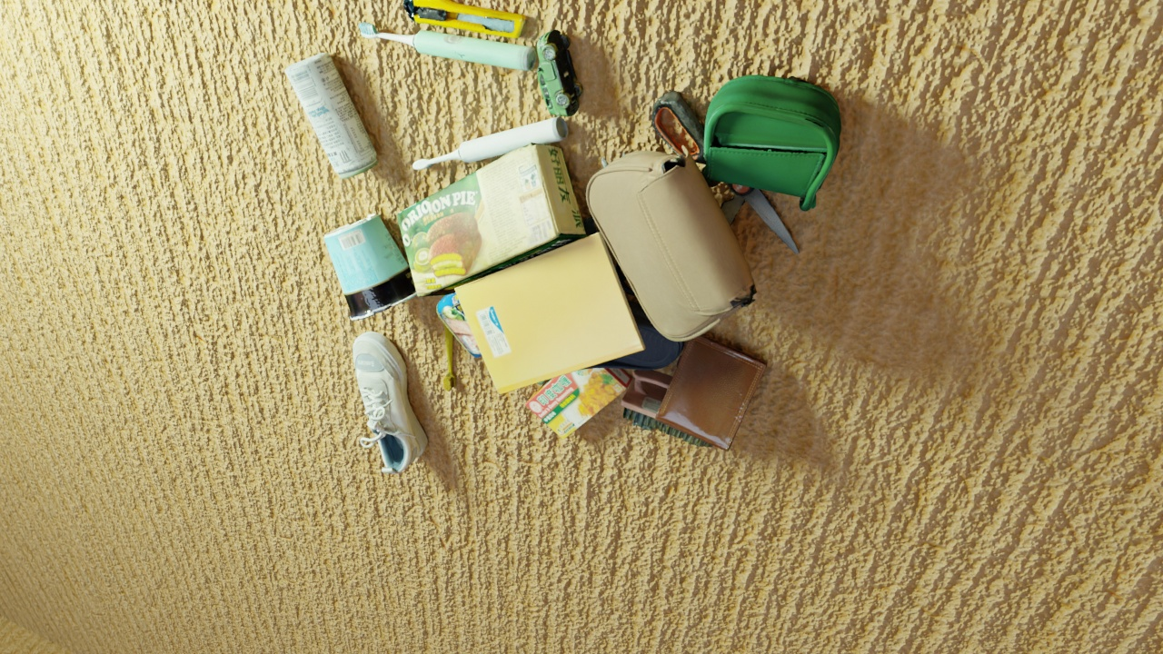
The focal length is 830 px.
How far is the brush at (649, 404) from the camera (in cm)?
107.4
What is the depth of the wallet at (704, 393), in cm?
102.4
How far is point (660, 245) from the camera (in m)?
0.821
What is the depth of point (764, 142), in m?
0.789
